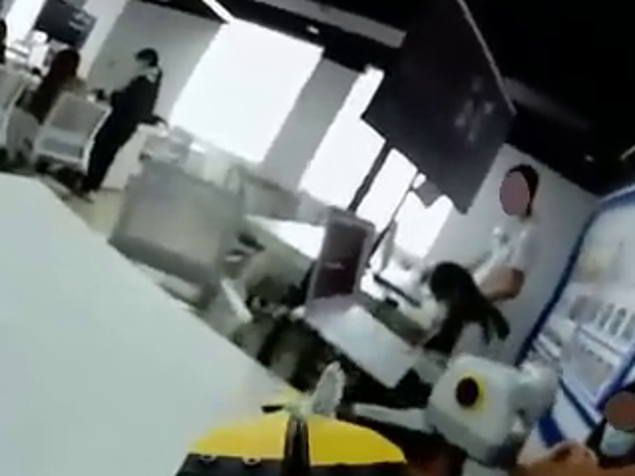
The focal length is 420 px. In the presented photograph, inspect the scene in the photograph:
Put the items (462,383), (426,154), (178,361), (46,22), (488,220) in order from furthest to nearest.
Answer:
(488,220) → (46,22) → (426,154) → (178,361) → (462,383)

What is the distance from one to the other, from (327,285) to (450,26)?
0.624 m

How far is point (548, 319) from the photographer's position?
3.453m

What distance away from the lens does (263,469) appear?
7.9cm

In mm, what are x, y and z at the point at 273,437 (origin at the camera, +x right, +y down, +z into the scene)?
(-10, 49, 95)

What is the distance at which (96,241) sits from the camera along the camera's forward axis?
3.025ft

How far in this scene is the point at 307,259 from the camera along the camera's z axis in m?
2.145

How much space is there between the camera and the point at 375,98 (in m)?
0.696

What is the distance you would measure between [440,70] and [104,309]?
0.790m

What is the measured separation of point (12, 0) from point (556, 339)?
8548mm

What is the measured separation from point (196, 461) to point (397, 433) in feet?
0.837

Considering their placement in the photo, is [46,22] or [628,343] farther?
[46,22]

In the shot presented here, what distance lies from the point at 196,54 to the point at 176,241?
15.204 ft

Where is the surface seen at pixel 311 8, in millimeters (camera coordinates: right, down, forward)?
(-43, -2389, 3955)

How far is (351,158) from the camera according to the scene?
15.809 ft

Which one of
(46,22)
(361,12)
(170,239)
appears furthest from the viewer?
(361,12)

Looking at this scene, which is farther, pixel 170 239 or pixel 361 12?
pixel 361 12

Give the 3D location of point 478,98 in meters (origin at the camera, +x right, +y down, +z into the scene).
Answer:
(0.394, -0.332, 0.930)

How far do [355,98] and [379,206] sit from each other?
145.4cm

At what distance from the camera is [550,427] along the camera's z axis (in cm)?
217.4

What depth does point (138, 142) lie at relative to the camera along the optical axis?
408.1 cm

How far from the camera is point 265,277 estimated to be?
7.668 ft

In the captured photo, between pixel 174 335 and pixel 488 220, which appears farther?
pixel 488 220
